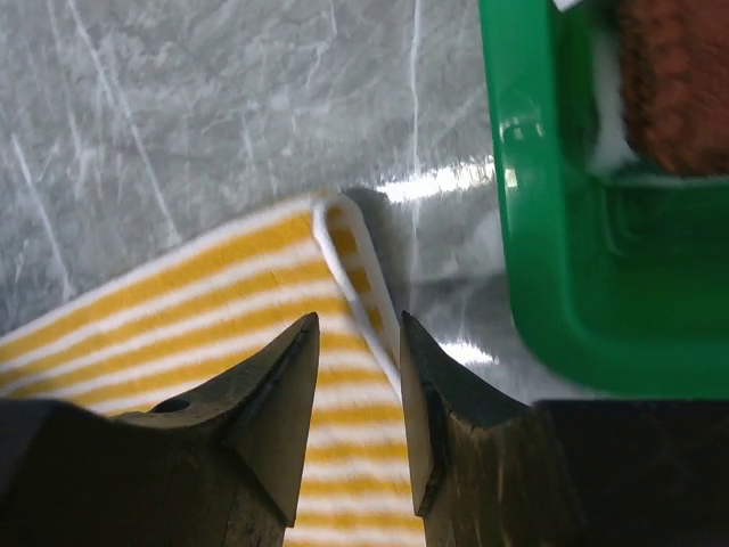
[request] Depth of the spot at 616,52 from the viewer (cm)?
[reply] 8 cm
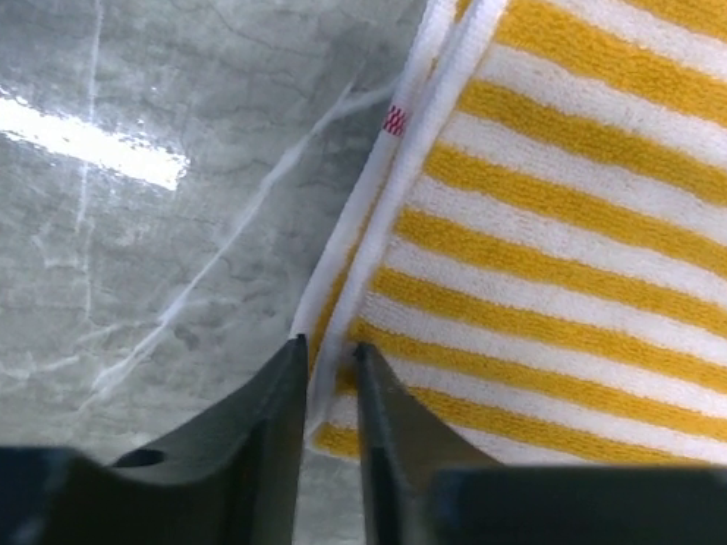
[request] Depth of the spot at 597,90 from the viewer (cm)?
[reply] 14 cm
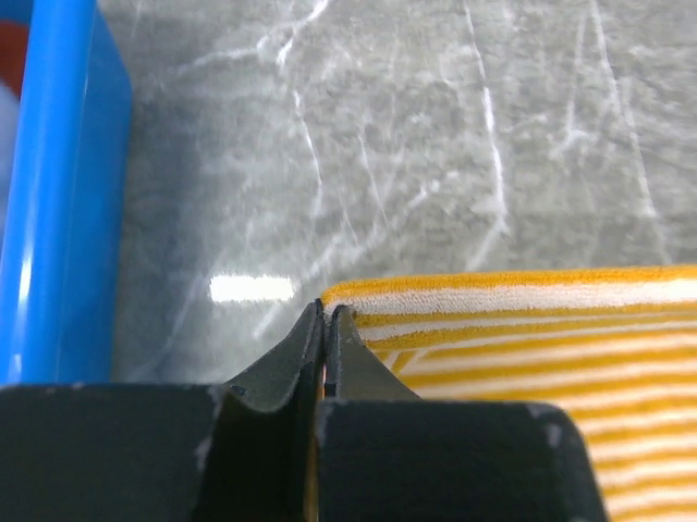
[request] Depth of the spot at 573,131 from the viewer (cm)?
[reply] 30 cm
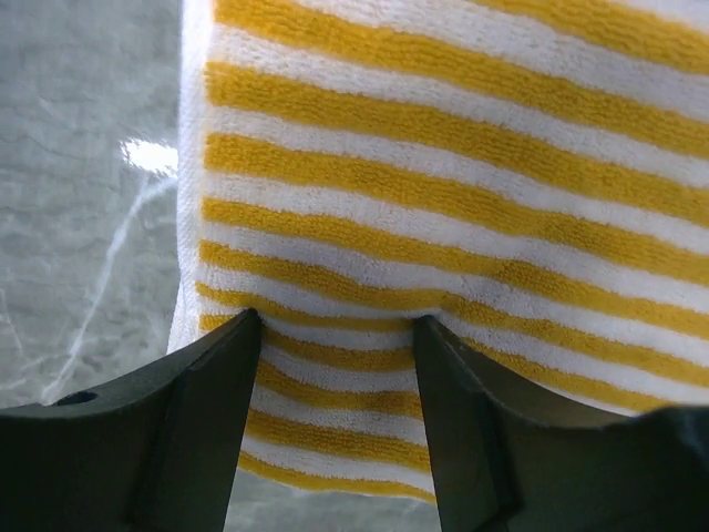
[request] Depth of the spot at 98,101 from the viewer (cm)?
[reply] 13 cm
